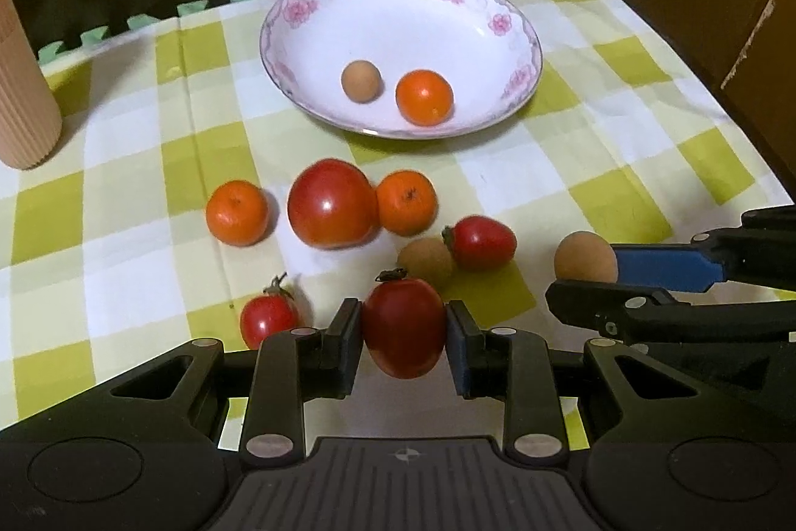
Towing the big tomato located at (332,203) and the red tomato located at (403,328) away from the lens together, is the red tomato located at (403,328) the trailing one?
a: no
b: yes
Answer:
b
Moving the big tomato located at (332,203) and the red tomato located at (403,328) only sideways so that one eclipses the other as seen from the camera, which does the eclipsing, the big tomato located at (332,203) or the red tomato located at (403,328)?
a: the big tomato
b: the red tomato
Answer:
b
Sliding a ruler held flat across the picture from its top edge downward, which of the red tomato located at (403,328) or the orange located at (425,97) does the ruler reach first?
a: the orange
b: the red tomato
Answer:
a
